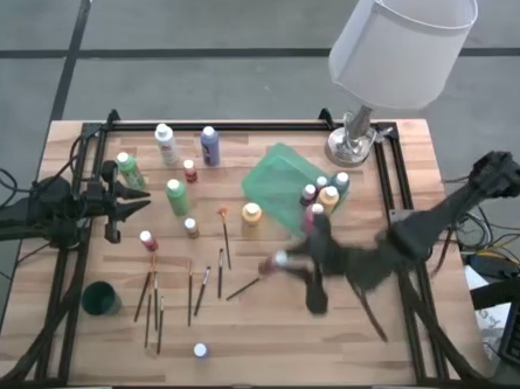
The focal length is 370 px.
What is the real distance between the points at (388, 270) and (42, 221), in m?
0.69
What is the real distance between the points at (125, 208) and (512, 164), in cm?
77.7
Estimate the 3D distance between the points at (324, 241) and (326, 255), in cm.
2.4
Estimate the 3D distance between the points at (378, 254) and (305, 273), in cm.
14.6
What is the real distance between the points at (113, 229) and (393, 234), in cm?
55.2
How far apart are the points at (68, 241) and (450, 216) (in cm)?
83.2
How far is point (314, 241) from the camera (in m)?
0.64
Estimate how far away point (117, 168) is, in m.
0.89
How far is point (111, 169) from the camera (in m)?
0.85
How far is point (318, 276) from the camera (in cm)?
68.0
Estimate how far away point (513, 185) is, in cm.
65.0
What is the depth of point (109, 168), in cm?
85.4
